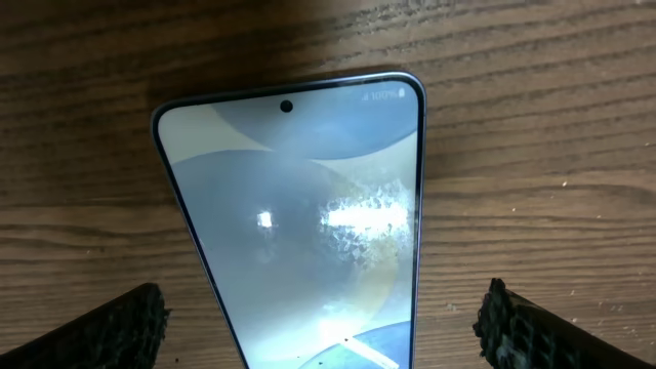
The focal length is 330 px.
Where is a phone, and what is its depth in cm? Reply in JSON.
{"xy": [292, 158], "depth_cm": 9.6}
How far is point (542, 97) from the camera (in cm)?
10.3
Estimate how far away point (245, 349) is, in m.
0.14
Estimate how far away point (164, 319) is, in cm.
9.6
